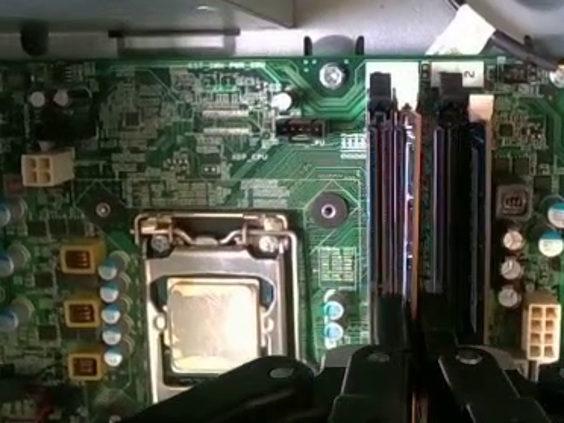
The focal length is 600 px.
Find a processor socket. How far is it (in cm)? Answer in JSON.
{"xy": [220, 269], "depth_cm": 19.4}
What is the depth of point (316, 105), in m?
0.192
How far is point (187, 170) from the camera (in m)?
0.195
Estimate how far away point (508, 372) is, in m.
0.112
